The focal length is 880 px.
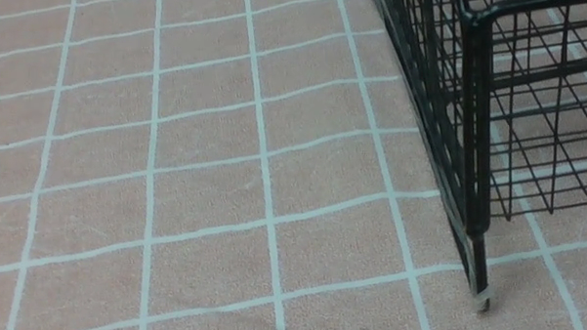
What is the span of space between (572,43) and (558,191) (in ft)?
0.318

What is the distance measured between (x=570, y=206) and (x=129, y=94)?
0.698 feet

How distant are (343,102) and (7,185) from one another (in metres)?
0.150

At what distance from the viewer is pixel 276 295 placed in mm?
313

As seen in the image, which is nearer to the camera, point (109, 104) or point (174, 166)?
point (174, 166)

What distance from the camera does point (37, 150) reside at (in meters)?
0.400

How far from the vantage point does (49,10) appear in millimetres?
497

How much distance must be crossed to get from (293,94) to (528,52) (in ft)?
0.351

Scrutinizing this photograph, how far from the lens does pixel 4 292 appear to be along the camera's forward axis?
1.103ft

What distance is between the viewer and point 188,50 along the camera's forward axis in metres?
0.446

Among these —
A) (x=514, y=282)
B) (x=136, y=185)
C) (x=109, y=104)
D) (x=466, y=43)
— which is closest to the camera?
(x=466, y=43)

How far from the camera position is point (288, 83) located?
0.410m

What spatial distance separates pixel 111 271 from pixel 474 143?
0.505ft

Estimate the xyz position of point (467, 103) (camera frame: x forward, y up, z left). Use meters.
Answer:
(0.242, 0.017, -0.048)

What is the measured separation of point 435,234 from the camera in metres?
0.323

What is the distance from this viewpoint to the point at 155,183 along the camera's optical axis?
0.369 meters

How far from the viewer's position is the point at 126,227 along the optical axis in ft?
1.153

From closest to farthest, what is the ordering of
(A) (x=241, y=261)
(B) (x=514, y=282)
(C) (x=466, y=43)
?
(C) (x=466, y=43), (B) (x=514, y=282), (A) (x=241, y=261)

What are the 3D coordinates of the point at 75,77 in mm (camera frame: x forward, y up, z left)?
(443, 43, 108)

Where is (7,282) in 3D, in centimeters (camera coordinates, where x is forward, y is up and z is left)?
(33.9, -4.5, 10.9)

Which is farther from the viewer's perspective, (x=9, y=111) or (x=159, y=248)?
(x=9, y=111)

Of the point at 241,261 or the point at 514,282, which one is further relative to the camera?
the point at 241,261

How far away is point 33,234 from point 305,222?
0.110 metres
